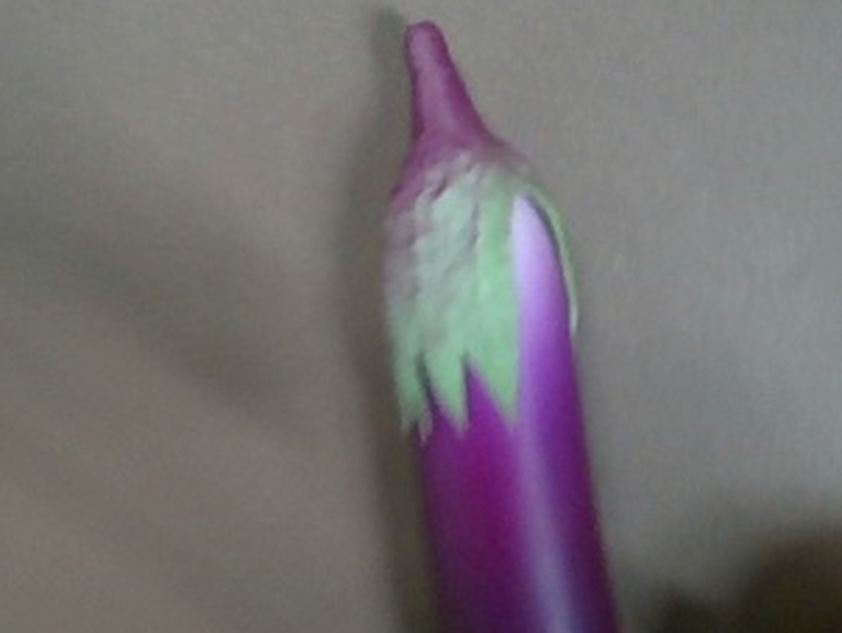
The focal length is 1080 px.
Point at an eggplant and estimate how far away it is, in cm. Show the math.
Pixel: (508, 467)
Edge pixels: (422, 487), (588, 463)
Size in the image = √((588 − 422)² + (487 − 463)²) = 168 px
Actual size ≈ 3.3 cm
Distance = focal length × actual size ÷ size in the image = 1080 × 3.3 ÷ 168 = 21.2 cm
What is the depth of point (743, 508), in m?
0.248
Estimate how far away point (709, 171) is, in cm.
23.2
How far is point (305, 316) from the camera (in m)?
0.239
